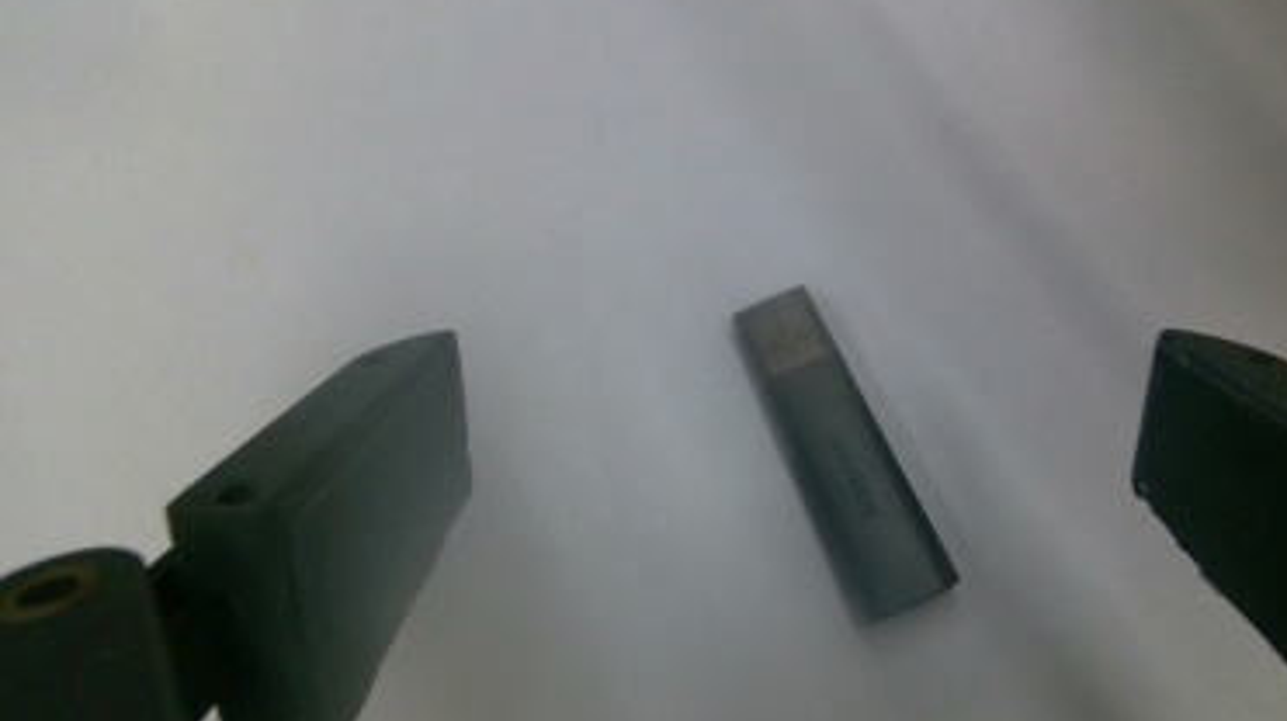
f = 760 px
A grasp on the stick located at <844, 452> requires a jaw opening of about 17 millimeters.
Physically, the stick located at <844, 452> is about 62 millimeters in length.
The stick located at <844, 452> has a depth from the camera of 137 millimeters.
